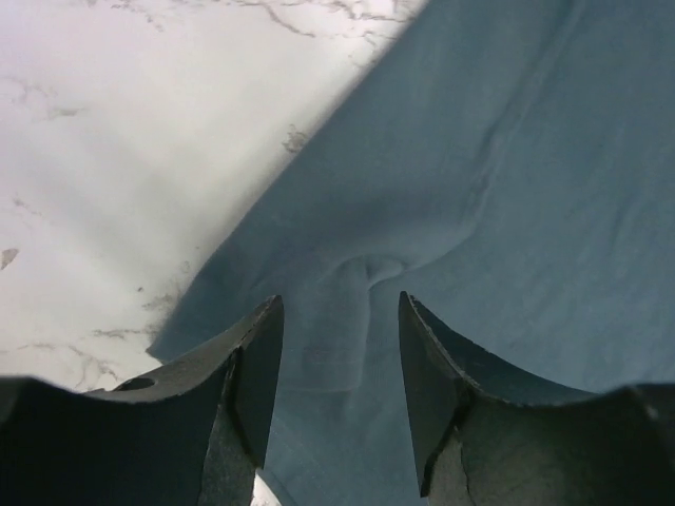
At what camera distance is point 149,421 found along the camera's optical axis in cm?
4.9

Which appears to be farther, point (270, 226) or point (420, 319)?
point (270, 226)

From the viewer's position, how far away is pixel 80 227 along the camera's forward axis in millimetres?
202

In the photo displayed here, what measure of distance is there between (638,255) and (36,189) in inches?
13.18

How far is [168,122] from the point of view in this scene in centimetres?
20.1

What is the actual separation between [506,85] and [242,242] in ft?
0.54

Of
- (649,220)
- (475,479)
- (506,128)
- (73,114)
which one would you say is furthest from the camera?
(649,220)

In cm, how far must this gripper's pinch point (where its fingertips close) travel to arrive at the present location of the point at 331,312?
7.9

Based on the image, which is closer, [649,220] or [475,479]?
[475,479]

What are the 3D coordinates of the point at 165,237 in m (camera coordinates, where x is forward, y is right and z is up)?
(0.209, -0.091, 0.009)

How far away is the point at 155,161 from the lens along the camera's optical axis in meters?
0.20

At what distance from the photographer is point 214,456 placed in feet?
0.24

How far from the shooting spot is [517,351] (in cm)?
24.8

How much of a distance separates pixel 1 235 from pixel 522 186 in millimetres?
271

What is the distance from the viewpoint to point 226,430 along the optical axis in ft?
0.26

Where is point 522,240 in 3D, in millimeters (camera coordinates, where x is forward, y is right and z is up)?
(238, 103, 8)

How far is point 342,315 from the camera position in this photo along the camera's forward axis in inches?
9.00

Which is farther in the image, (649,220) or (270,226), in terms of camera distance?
(649,220)

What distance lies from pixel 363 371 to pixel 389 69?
165 millimetres

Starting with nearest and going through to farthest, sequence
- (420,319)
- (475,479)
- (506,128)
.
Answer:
(475,479) → (420,319) → (506,128)

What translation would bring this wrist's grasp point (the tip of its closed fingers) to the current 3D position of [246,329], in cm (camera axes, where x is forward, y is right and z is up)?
(-3.9, -2.4, -0.1)

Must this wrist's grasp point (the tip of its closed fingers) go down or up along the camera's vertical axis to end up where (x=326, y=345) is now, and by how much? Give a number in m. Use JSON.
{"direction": "down", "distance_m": 0.032}

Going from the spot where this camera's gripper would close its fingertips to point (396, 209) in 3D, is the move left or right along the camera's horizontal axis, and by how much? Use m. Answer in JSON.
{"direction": "right", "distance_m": 0.030}

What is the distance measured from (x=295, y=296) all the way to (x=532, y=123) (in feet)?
0.53

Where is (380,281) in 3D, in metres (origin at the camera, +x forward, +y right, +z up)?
(0.229, 0.020, -0.015)

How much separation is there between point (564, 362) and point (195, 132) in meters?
0.25

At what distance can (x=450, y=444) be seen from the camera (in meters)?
0.08
